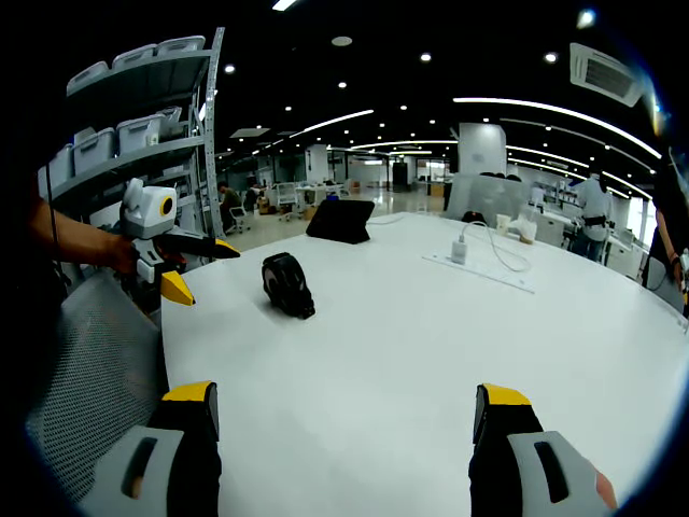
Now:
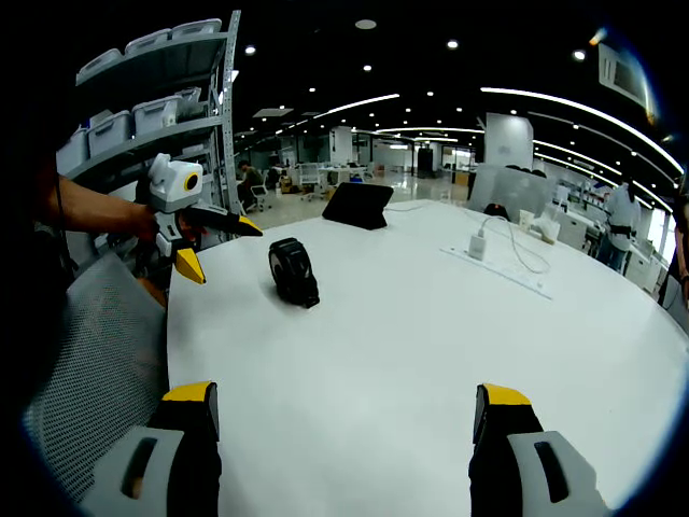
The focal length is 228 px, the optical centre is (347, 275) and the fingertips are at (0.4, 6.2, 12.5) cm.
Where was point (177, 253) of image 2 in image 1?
[161, 276]
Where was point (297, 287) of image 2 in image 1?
[293, 299]
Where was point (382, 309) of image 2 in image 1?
[376, 315]
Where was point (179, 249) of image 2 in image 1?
[163, 272]
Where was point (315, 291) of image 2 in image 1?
[310, 302]
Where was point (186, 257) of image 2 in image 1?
[172, 279]
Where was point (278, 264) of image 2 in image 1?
[272, 278]
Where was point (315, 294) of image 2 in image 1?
[311, 305]
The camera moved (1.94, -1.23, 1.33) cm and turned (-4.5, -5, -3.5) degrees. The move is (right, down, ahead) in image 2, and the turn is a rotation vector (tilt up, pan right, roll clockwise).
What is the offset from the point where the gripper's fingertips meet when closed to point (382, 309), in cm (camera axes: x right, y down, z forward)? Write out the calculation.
In image 1: (376, 315)
Lens distortion: small
Without the rotation = (376, 315) rotated by (4.5, 5, 3.5) degrees = (394, 300)
Parallax in x = 394 - 382 = 12 px
Pixels from centre = 394 - 347 = 47 px
Depth = (focal length · move right - pixels from centre · move ahead) / parallax = (228 · 1.94 - 47 · 1.33) / 12 = (442.32 - 62.51) / 12 = 379.81 / 12 = 31.7 cm
Right of the camera ≈ 5.0 cm
Down from the camera ≈ 4.9 cm
Offset = (right, down, depth) - fingertips = (5.0, 4.9, 31.7) - (0.4, 6.2, 12.5) = (4.6, -1.3, 19.2) cm
Would closing now pinch that exact spot? no
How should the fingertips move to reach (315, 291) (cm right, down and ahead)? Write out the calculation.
In image 1: (310, 302)
Lens distortion: small
Without the rotation = (310, 302) rotated by (4.5, 5, 3.5) degrees = (329, 282)
Parallax in x = 329 - 315 = 14 px
Pixels from centre = 329 - 347 = -18 px
Depth = (focal length · move right - pixels from centre · move ahead) / parallax = (228 · 1.94 - (-18) · 1.33) / 14 = (442.32 - (-23.94)) / 14 = 466.26 / 14 = 33.3 cm
Right of the camera = (x - centre x) · depth / focal length = (315 - 347) · 33.3 / 228 = -4.7 cm
Down from the camera = (y - centre y) · depth / focal length = (291 - 275) · 33.3 / 228 = 2.3 cm
Offset = (right, down, depth) - fingertips = (-4.7, 2.3, 33.3) - (0.4, 6.2, 12.5) = (-5.1, -3.9, 20.8) cm
Would closing now pinch that exact spot? no
